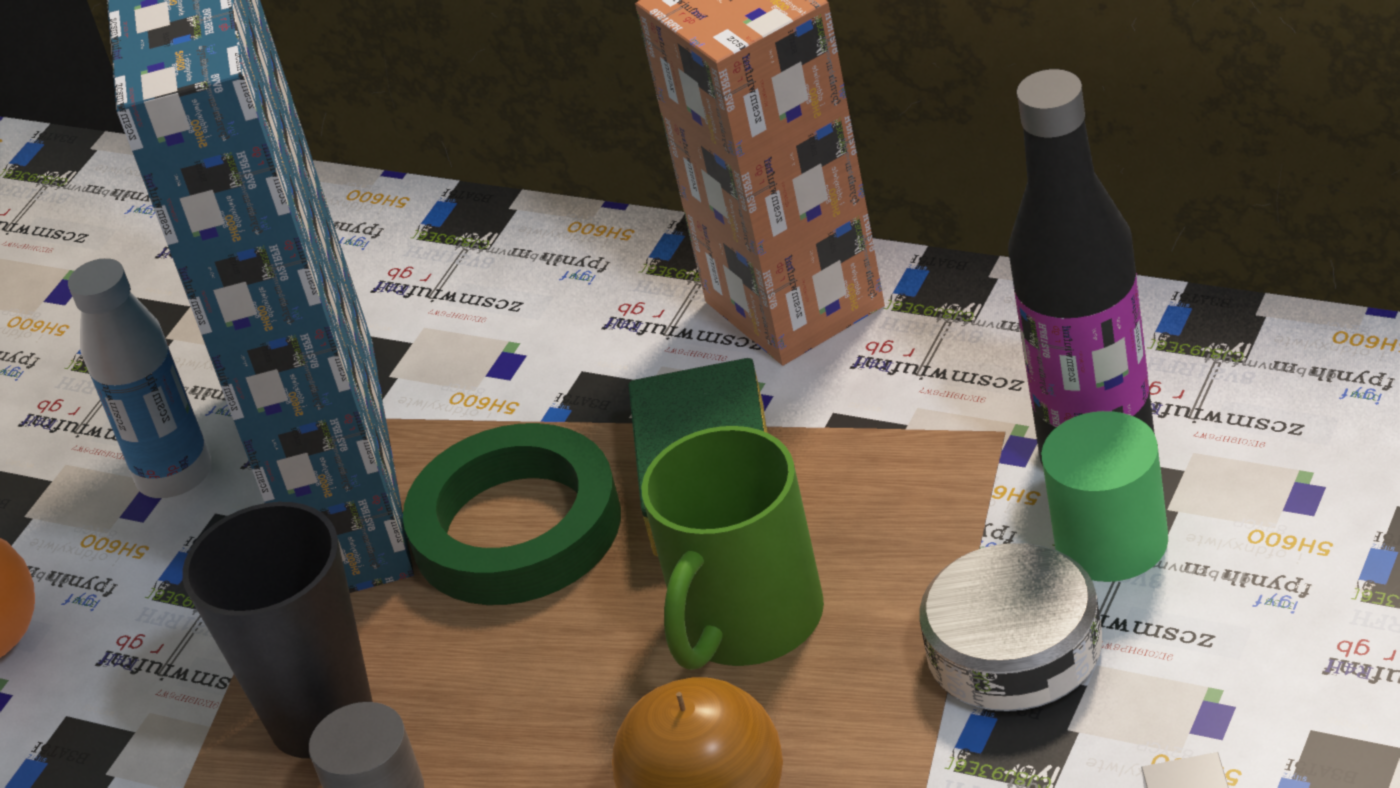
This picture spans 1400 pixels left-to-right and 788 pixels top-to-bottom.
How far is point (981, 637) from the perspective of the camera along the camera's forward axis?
1.480m

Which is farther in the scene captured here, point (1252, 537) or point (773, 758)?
point (1252, 537)

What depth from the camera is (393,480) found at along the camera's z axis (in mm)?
1667

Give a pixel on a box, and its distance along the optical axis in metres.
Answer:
[261,264], 1.490 metres

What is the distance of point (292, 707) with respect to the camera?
1519 mm

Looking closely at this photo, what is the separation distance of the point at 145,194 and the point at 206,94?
525mm

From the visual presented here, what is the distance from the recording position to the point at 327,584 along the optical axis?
1482 millimetres

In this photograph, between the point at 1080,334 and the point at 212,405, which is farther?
the point at 212,405

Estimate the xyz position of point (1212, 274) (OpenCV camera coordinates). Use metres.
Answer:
(0.310, -0.072, 1.900)

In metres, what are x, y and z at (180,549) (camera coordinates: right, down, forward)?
(-0.279, 0.083, 1.685)

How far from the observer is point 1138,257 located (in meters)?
1.916

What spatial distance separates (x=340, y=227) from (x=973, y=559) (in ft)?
1.732

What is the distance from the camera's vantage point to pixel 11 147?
200.2 cm

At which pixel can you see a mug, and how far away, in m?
[738, 568], 1.499 m

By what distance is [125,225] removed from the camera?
191.6 cm

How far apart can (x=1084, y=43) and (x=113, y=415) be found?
0.594 metres

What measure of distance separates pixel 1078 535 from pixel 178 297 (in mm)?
602

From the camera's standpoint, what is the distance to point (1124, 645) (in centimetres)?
151.0
